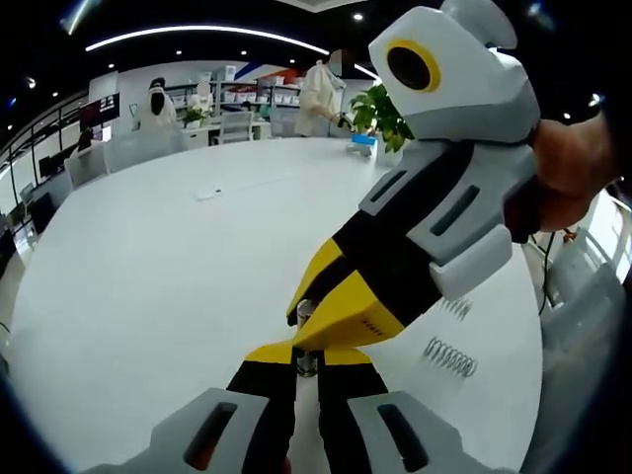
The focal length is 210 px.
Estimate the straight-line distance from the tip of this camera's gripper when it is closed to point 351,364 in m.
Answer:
0.041

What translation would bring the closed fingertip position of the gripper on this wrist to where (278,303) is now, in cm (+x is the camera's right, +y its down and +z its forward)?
(-3.1, -0.8, 6.0)

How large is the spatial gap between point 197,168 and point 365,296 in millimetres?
602

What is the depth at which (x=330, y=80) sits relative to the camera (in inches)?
47.40

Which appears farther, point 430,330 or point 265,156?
point 265,156

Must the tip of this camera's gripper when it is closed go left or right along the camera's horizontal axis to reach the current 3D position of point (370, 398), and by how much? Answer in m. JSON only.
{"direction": "right", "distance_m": 0.016}

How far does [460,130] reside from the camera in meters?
0.065

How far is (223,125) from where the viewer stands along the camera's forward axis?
231.3 cm

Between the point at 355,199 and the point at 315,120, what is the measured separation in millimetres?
1244

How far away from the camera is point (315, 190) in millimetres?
407

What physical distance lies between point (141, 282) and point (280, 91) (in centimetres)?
588.0

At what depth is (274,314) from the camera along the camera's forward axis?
16.5 centimetres

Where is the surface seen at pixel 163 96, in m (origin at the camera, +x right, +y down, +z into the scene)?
(-1.393, -1.420, 1.211)

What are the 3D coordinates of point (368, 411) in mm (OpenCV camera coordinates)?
(18, 51, 48)

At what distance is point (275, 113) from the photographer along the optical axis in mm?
1977

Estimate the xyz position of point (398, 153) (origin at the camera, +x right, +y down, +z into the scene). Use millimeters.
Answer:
(327, -344, 673)

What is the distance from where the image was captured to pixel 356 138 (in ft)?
4.277

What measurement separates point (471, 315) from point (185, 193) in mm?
502

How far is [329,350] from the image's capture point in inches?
3.61

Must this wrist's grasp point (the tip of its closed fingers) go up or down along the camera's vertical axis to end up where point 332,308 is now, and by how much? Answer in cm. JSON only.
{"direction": "up", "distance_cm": 3.4}

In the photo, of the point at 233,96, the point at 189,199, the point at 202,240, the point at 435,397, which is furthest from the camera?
the point at 233,96

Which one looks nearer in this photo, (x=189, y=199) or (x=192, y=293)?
(x=192, y=293)

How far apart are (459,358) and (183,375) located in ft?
0.739

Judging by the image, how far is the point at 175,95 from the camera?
10.360ft

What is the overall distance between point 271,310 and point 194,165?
568mm

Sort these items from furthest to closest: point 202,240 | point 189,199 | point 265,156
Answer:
1. point 265,156
2. point 189,199
3. point 202,240

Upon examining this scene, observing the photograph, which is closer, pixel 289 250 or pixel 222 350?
pixel 222 350
